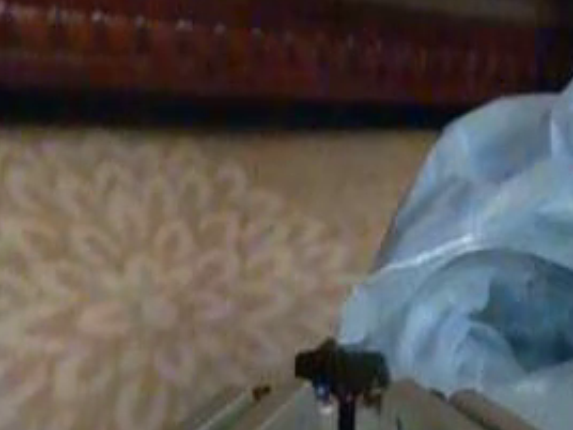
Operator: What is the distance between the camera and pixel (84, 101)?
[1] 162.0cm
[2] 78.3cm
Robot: 2
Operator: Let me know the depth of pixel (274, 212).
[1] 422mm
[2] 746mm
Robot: 2
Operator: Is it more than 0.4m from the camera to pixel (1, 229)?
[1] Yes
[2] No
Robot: 1
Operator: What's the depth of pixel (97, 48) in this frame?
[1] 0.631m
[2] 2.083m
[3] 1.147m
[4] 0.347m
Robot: 1
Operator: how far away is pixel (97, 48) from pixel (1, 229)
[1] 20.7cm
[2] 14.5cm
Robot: 2
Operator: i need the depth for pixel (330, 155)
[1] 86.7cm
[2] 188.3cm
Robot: 1
